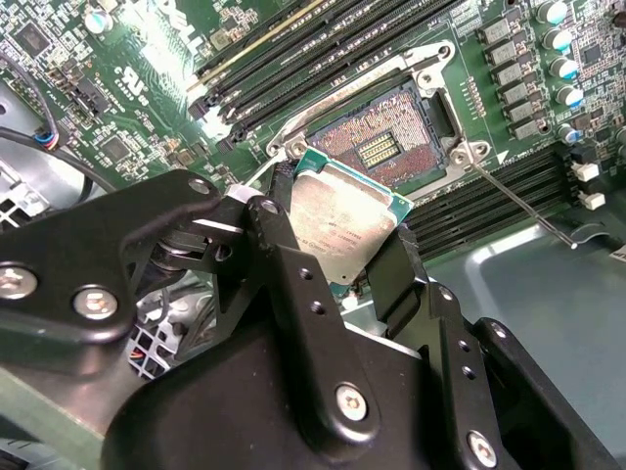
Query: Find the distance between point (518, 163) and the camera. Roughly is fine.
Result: about 8 inches
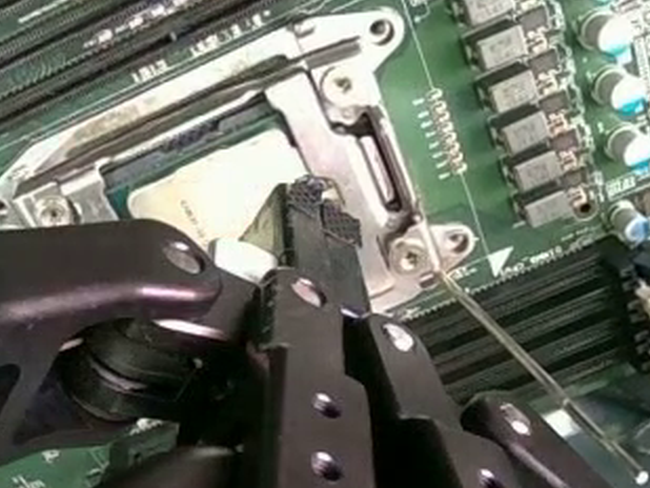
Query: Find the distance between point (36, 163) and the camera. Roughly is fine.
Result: about 7 inches
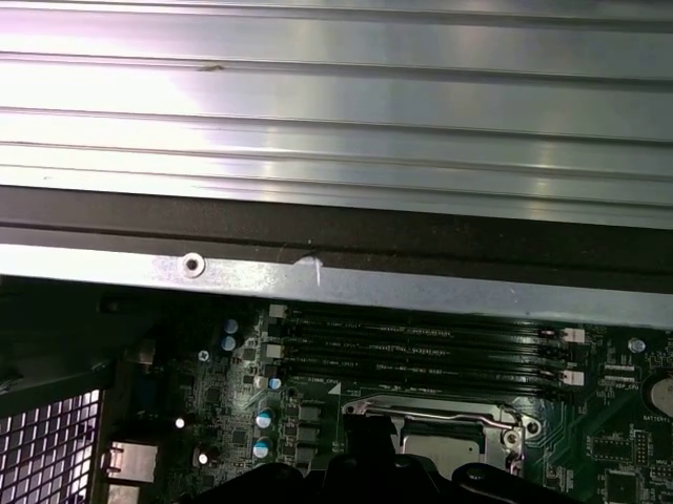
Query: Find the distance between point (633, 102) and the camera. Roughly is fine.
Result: about 10 inches
